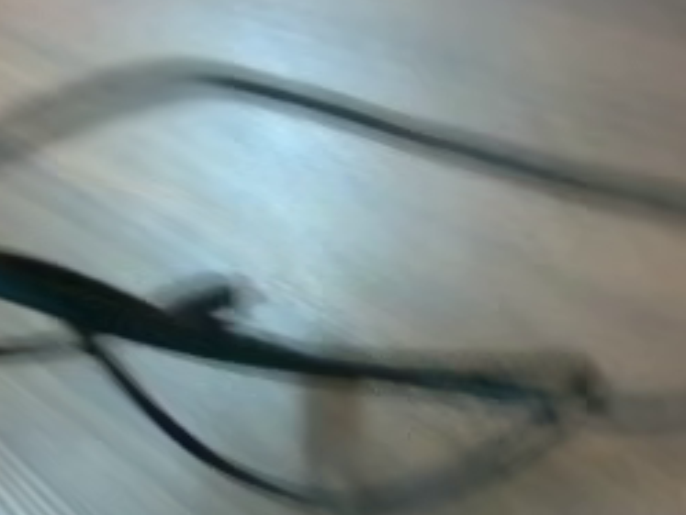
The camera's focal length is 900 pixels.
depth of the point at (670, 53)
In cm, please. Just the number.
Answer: 33.1
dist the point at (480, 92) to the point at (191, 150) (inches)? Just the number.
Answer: 5.0
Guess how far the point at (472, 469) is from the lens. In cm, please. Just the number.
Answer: 31.4
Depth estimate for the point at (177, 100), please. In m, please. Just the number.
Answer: 0.406
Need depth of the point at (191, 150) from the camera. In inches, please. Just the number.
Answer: 15.6
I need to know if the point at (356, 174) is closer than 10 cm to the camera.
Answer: nope
